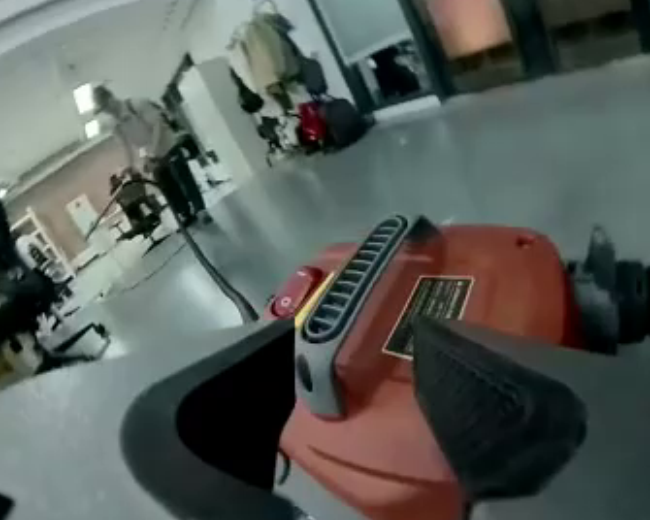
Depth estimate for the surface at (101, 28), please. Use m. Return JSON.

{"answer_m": 2.231}

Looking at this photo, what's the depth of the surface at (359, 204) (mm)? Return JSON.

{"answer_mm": 1385}

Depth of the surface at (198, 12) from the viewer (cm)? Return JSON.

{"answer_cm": 294.3}

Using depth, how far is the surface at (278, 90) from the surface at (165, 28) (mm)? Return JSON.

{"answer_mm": 2890}

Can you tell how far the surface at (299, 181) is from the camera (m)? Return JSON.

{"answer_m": 2.249}

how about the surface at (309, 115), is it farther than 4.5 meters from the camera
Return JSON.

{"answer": false}

